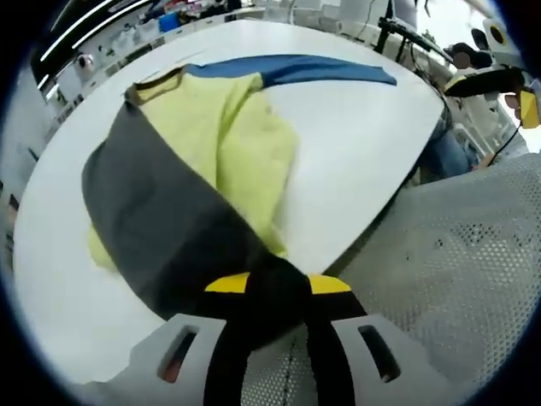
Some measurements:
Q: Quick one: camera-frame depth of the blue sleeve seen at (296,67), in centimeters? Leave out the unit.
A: 24.3
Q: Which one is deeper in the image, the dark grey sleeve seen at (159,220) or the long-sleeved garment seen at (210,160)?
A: long-sleeved garment
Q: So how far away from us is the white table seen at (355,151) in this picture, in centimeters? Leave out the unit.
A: 17.1
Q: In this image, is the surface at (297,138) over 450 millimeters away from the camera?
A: No.
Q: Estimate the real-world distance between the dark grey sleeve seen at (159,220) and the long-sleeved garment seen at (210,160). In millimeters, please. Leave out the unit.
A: 63
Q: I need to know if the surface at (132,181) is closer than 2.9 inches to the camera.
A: No.
